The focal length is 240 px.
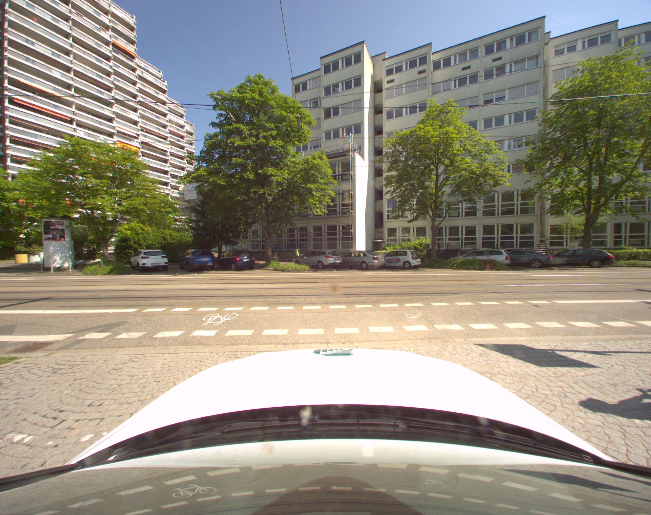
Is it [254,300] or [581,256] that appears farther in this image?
[581,256]

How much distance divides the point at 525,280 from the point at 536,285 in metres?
1.51

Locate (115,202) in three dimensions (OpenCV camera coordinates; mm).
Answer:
(-17017, -4215, 19298)

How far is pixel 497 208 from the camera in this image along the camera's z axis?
1107 inches

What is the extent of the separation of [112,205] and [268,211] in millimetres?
11828

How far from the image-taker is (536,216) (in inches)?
1047

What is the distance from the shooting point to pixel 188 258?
1724 centimetres

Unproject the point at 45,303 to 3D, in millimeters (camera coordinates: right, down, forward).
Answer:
(-8666, 1413, 7420)

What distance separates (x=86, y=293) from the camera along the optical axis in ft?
29.2

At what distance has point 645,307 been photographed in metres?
6.11

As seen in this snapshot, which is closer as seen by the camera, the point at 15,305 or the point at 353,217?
the point at 15,305

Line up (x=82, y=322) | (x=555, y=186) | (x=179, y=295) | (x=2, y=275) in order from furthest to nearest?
(x=555, y=186) > (x=2, y=275) > (x=179, y=295) > (x=82, y=322)

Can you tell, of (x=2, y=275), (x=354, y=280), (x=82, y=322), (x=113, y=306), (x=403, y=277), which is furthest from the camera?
(x=2, y=275)

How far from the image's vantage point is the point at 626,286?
9.25m

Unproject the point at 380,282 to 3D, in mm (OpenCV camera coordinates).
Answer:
(2246, 1167, 10794)

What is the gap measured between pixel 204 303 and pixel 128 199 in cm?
1974

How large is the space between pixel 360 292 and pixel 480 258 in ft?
45.0

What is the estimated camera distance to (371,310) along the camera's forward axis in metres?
6.23

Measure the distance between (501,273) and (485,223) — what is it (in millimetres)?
17049

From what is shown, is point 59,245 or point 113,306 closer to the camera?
point 113,306

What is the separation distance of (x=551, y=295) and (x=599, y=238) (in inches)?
1301

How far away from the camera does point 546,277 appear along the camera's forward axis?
1182 centimetres

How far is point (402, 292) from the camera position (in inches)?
332
